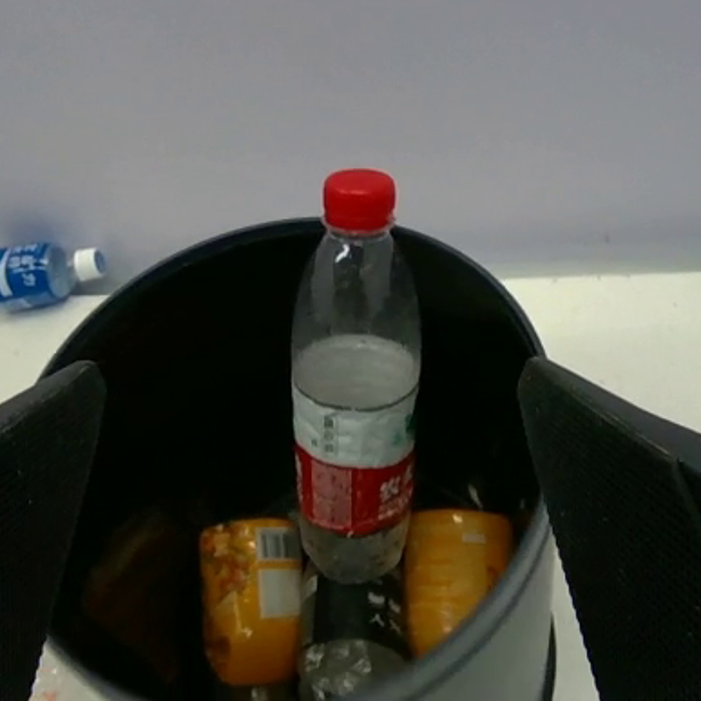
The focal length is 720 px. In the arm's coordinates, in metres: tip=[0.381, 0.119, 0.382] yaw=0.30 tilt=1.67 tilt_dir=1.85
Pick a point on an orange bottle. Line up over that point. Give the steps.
Orange bottle: pixel (252, 556)
Where the gripper would land: below the image
Offset right in the image ≈ -0.095 m
Offset up in the image ≈ 0.084 m
Image right, in the arm's axes = (cos(yaw), sin(yaw)) = (cos(0.30), sin(0.30)) = (0.955, 0.296)
Image up, in the arm's axes = (-sin(yaw), cos(yaw)) = (-0.296, 0.955)
Move = offset right * image right + offset up * image up = -0.095 * (0.955, 0.296) + 0.084 * (-0.296, 0.955) = (-0.116, 0.052) m
Goal = tip + move = (0.381, 0.119) + (-0.116, 0.052) = (0.265, 0.171) m
Length of the move = sqrt((-0.116)^2 + 0.052^2) = 0.127 m
Lined up already (within 0.02 m)? 0.127 >= 0.02, so no
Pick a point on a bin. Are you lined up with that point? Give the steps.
Bin: pixel (187, 346)
Where the gripper would land: below the image
Offset right in the image ≈ -0.104 m
Offset up in the image ≈ 0.149 m
Image right, in the arm's axes = (cos(yaw), sin(yaw)) = (cos(0.30), sin(0.30)) = (0.955, 0.296)
Image up, in the arm's axes = (-sin(yaw), cos(yaw)) = (-0.296, 0.955)
Move = offset right * image right + offset up * image up = -0.104 * (0.955, 0.296) + 0.149 * (-0.296, 0.955) = (-0.143, 0.112) m
Goal = tip + move = (0.381, 0.119) + (-0.143, 0.112) = (0.238, 0.231) m
Length of the move = sqrt((-0.143)^2 + 0.112^2) = 0.182 m
Lined up (within 0.02 m)? 0.182 >= 0.02, so no
